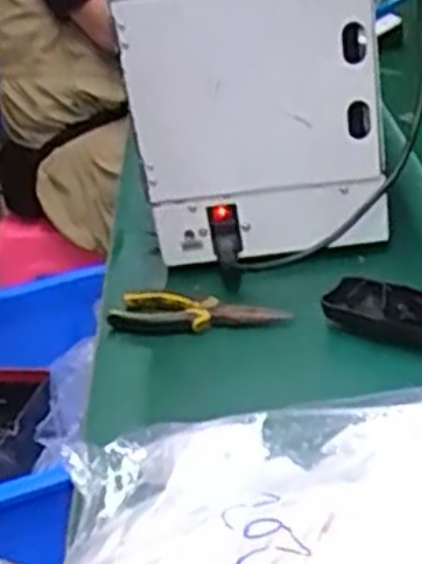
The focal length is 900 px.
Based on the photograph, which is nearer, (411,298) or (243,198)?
(411,298)

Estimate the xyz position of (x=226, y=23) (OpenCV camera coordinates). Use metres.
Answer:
(0.014, -0.214, 0.772)

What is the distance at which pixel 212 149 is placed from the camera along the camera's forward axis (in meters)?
0.824

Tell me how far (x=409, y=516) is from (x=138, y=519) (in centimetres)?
16.3

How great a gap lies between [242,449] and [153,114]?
1.142ft

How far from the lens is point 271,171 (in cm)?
82.6

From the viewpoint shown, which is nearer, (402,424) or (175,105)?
(402,424)

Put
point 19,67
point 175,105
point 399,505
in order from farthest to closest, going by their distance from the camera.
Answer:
point 19,67 → point 175,105 → point 399,505

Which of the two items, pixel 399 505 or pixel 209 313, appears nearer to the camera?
pixel 399 505

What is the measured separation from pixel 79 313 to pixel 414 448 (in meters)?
0.718

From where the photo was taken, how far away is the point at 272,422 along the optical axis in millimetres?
584

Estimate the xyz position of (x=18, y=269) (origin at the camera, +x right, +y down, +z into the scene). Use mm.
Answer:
(-357, -21, 1730)

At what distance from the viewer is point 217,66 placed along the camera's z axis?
2.602 ft

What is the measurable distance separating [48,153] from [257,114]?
0.879 metres

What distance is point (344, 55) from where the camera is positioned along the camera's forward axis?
77.3 cm

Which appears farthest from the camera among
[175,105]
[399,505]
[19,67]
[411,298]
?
[19,67]

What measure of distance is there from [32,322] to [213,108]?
48.1cm

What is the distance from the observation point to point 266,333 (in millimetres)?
770

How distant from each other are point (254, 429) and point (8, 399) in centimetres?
55.6

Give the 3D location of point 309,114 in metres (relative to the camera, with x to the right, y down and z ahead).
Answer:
(0.087, -0.147, 0.800)

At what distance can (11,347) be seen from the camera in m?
1.185

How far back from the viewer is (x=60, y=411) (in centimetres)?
105.2

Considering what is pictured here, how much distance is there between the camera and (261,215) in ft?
2.763
